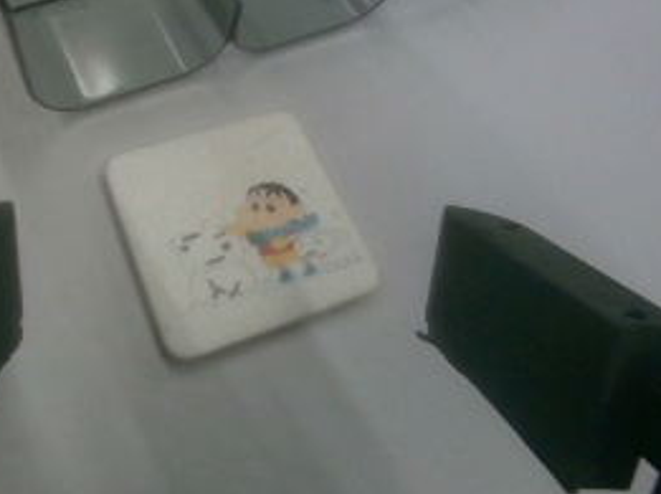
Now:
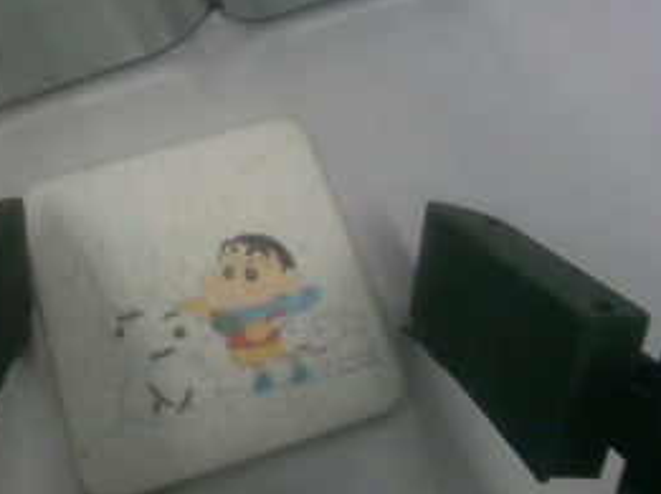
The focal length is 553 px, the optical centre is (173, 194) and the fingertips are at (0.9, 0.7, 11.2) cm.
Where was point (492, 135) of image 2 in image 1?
[425, 123]
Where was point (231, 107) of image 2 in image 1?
[244, 107]
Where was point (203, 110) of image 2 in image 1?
[225, 109]
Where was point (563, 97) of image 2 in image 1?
[469, 99]
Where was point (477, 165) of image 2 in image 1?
[417, 142]
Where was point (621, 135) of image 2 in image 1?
[512, 123]
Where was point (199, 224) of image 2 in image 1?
[232, 177]
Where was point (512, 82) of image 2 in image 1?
[434, 89]
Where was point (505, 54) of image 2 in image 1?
[427, 71]
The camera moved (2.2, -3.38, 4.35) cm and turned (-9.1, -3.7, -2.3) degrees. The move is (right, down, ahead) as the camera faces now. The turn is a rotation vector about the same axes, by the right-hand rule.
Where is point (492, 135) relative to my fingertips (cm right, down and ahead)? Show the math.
Same point in image 1: (425, 123)
Lens distortion: small
Corrected for the turn = (425, 123) rotated by (9.1, 3.7, 2.3) degrees = (484, 39)
Parallax in y = 39 − 135 = -96 px
Pixels from centre = 39 − 194 = -155 px
Depth = (focal length × move down − pixels from centre × move ahead) ÷ parallax = (553 × (-3.38) − (-155) × 4.35) ÷ (-96) = (-1869.14 − (-674.25)) ÷ (-96) = -1194.89 ÷ (-96) = 12.4 cm
Right of the camera = (x − centre x) × depth ÷ focal length = (492 − 173) × 12.4 ÷ 553 = 7.2 cm
Down from the camera = (y − centre y) × depth ÷ focal length = (135 − 194) × 12.4 ÷ 553 = -1.3 cm
From the fingertips = (right, down, depth) − fingertips = (7.2, -1.3, 12.4) − (0.9, 0.7, 11.2) = (6.3, -2.0, 1.2) cm
Would the fingertips close on that exact spot? no
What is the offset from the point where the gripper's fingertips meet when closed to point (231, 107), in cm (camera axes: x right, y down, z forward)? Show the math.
Same point in image 1: (244, 107)
Lens distortion: small
Corrected for the turn = (244, 107) rotated by (9.1, 3.7, 2.3) degrees = (290, 16)
Parallax in y = 16 − 107 = -91 px
Pixels from centre = 16 − 194 = -178 px
Depth = (focal length × move down − pixels from centre × move ahead) ÷ parallax = (553 × (-3.38) − (-178) × 4.35) ÷ (-91) = (-1869.14 − (-774.3)) ÷ (-91) = -1094.84 ÷ (-91) = 12.0 cm
Right of the camera = (x − centre x) × depth ÷ focal length = (231 − 173) × 12.0 ÷ 553 = 1.3 cm
Down from the camera = (y − centre y) × depth ÷ focal length = (107 − 194) × 12.0 ÷ 553 = -1.9 cm
From the fingertips = (right, down, depth) − fingertips = (1.3, -1.9, 12.0) − (0.9, 0.7, 11.2) = (0.4, -2.6, 0.8) cm
Would the fingertips close on that exact spot? no
